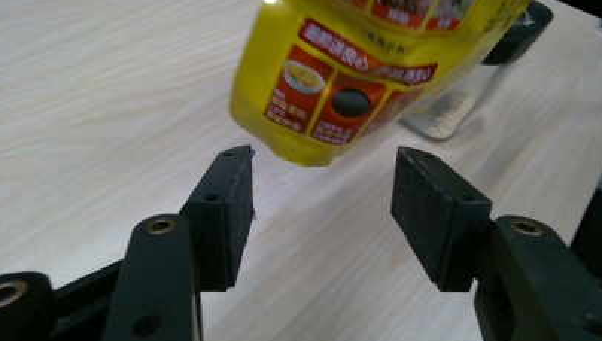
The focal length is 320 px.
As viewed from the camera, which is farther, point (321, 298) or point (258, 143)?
point (258, 143)

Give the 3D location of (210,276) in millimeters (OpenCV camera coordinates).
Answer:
(-23, 27, 82)

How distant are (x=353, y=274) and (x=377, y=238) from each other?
26 mm

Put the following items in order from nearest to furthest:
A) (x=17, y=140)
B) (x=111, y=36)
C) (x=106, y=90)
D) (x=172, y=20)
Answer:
(x=17, y=140)
(x=106, y=90)
(x=111, y=36)
(x=172, y=20)

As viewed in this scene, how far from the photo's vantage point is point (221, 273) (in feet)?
0.267

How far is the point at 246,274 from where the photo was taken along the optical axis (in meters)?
0.158

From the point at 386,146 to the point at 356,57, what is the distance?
0.443 feet

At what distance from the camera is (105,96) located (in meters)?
0.220

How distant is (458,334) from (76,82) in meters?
0.279

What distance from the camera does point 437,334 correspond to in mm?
152

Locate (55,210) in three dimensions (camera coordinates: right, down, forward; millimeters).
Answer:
(-126, 21, 165)

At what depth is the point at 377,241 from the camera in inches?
7.03

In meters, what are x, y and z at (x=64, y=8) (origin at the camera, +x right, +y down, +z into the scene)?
(-0.202, -0.139, 0.277)

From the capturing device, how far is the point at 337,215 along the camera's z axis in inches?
7.30

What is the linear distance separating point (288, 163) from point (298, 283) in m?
0.076

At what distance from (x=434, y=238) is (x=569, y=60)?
0.382 meters

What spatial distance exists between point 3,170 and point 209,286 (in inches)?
6.66

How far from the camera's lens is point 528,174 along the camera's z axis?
226 mm

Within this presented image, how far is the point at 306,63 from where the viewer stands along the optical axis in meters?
0.101

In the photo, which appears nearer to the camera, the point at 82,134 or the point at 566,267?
the point at 566,267

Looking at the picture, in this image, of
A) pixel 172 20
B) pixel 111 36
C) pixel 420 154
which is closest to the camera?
pixel 420 154

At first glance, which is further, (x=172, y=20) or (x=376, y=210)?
(x=172, y=20)

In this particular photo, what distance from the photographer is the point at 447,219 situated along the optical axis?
79 millimetres
